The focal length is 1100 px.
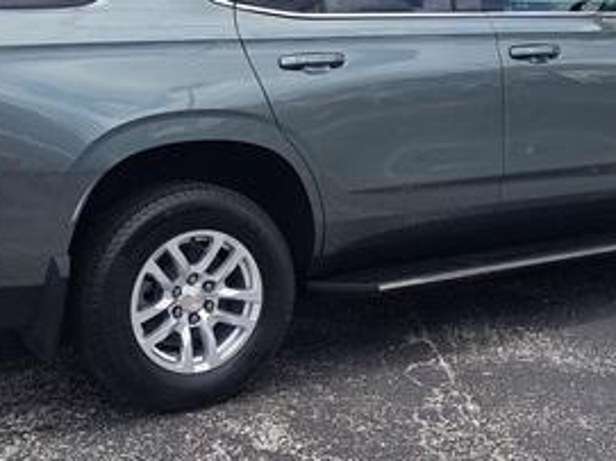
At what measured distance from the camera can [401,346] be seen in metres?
4.51

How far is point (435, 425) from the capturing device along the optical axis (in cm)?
366

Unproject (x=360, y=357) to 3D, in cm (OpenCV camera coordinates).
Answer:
(21, 51, 438)

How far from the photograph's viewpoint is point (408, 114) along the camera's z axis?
4.12 meters

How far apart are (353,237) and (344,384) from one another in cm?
55

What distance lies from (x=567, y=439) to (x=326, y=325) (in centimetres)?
154

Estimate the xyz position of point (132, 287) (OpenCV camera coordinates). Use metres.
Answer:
(-0.58, 0.19, 3.64)

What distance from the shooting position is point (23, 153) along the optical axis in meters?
3.39

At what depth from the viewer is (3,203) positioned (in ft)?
11.1

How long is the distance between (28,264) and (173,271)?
522 mm

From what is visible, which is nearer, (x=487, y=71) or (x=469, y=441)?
(x=469, y=441)

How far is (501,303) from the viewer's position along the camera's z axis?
511 cm

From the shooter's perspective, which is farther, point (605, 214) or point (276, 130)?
point (605, 214)

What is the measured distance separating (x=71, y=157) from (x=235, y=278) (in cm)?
77

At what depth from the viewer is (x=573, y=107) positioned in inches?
181

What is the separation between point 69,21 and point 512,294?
105 inches

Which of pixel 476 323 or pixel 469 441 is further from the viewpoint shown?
pixel 476 323

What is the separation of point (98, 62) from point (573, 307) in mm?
2584

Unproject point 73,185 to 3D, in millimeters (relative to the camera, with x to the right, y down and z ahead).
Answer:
(-745, -145, 3471)

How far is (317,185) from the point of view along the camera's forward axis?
3.98m

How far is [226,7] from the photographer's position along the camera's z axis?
3.77m
